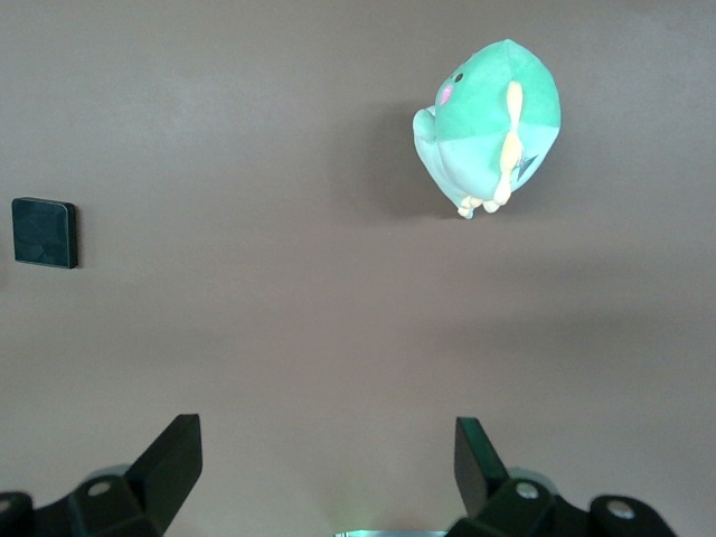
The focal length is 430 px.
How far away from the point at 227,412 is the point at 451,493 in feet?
1.11

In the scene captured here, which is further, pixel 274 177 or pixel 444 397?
pixel 444 397

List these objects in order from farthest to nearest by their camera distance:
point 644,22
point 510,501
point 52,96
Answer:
1. point 52,96
2. point 644,22
3. point 510,501

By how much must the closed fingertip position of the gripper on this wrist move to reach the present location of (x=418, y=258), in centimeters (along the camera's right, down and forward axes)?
(8.3, -7.4, 37.9)

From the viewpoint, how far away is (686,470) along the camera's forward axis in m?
0.59

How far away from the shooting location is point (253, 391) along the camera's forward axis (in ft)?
1.95

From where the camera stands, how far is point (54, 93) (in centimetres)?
51.9

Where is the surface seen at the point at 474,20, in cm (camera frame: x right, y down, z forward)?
(12.8, -27.9, 48.1)

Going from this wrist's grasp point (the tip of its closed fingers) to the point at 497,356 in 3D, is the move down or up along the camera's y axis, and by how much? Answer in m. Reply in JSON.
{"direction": "down", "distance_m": 0.053}

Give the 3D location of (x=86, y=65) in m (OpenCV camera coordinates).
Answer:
(-0.326, -0.244, 0.510)

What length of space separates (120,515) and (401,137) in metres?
0.48

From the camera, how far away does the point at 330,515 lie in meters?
0.63

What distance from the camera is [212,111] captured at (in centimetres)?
51.5

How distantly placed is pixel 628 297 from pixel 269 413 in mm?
495

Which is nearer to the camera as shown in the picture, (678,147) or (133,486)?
(133,486)

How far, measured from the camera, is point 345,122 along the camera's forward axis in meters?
0.51

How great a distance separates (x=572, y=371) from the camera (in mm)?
563

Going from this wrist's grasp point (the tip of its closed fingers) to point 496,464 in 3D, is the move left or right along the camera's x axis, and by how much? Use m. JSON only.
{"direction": "right", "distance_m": 0.048}

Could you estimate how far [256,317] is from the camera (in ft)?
1.87

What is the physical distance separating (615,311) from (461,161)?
1.067 feet

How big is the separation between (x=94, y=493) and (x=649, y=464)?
696 mm

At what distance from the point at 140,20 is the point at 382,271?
1.338 feet

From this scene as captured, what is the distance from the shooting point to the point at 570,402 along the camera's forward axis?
57.3cm

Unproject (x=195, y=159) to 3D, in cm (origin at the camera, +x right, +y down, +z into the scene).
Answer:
(-20.3, -13.6, 52.9)

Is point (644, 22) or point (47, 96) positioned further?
point (47, 96)

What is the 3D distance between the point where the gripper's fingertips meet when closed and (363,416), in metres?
0.45

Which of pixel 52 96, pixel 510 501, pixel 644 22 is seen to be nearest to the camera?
pixel 510 501
